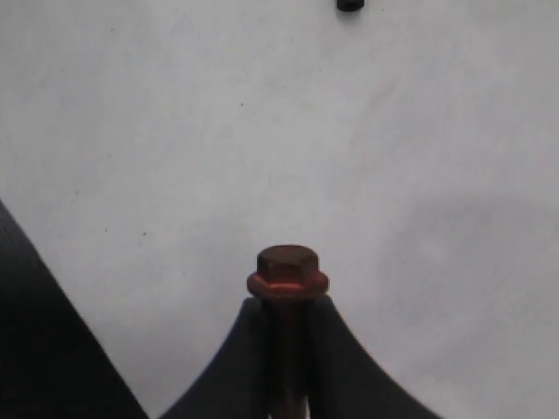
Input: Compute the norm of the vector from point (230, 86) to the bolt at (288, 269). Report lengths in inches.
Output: About 8.5 in.
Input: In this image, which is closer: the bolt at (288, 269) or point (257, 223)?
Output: The bolt at (288, 269).
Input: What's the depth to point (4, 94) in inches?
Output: About 11.0 in.
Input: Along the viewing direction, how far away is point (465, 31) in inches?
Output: About 11.8 in.
